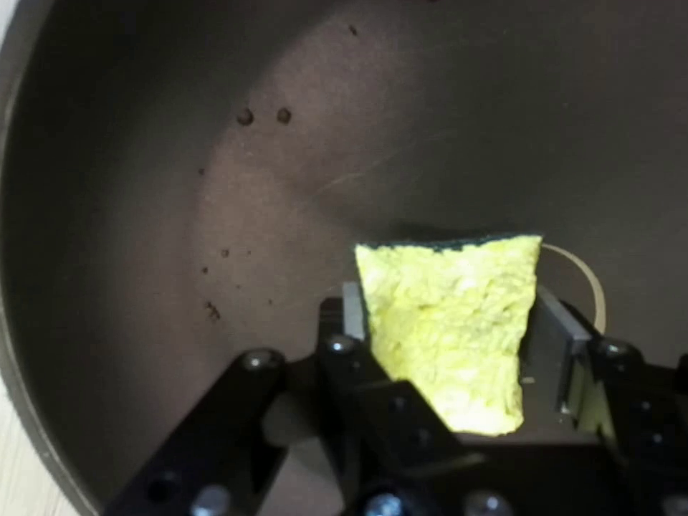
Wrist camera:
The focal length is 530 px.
estimated depth of the spot at <477, 64>	15.5 centimeters
further back: the spot at <651, 361> or the spot at <444, 365>	the spot at <651, 361>
the spot at <155, 355> observed depth	20.6 centimeters
estimated depth of the spot at <658, 21>	14.5 centimeters
measured distance the spot at <658, 21> to the spot at <477, 64>	4.9 centimeters
the spot at <193, 188> depth estimate	18.3 centimeters
the spot at <54, 246> depth value	15.8 centimeters
direct distance the spot at <54, 246>–the spot at <444, 365>	12.1 centimeters
